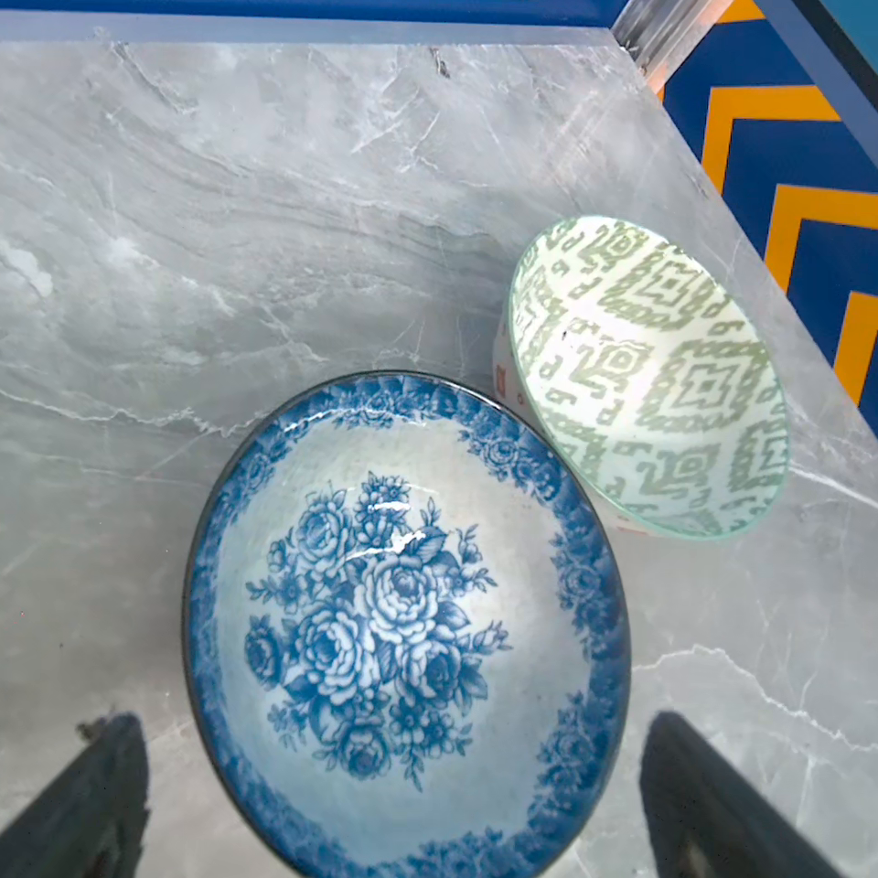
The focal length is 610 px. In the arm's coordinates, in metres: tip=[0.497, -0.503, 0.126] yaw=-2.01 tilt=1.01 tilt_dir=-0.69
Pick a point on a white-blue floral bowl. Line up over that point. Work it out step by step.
White-blue floral bowl: pixel (404, 639)
Spot straight below the gripper: (286, 757)
Gap right in the picture ≈ 0.040 m
Gap up in the picture ≈ 0.031 m
Picture right, in the arm's axes = (cos(yaw), sin(yaw)) = (cos(-2.01), sin(-2.01)) = (-0.425, -0.905)
Picture up, in the arm's axes = (-sin(yaw), cos(yaw)) = (0.905, -0.425)
Move = gap right × picture right + gap up × picture up = 0.040 × (-0.425, -0.905) + 0.031 × (0.905, -0.425) = (0.011, -0.049) m
New position = tip + move = (0.497, -0.503) + (0.011, -0.049) = (0.508, -0.552) m
Distance to move = √(0.011² + (-0.049)²) = 0.050 m
Lined up to begin with (within 0.02 m)? 0.050 ≥ 0.02, so no
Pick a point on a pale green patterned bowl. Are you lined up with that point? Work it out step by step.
Pale green patterned bowl: pixel (651, 374)
Spot straight below the gripper: (286, 757)
Gap right in the picture ≈ 0.150 m
Gap up in the picture ≈ 0.136 m
Picture right, in the arm's axes = (cos(yaw), sin(yaw)) = (cos(-2.01), sin(-2.01)) = (-0.425, -0.905)
Picture up, in the arm's axes = (-sin(yaw), cos(yaw)) = (0.905, -0.425)
Move = gap right × picture right + gap up × picture up = 0.150 × (-0.425, -0.905) + 0.136 × (0.905, -0.425) = (0.059, -0.194) m
New position = tip + move = (0.497, -0.503) + (0.059, -0.194) = (0.556, -0.697) m
Distance to move = √(0.059² + (-0.194)²) = 0.203 m
Lined up (within 0.02 m)? 0.203 ≥ 0.02, so no
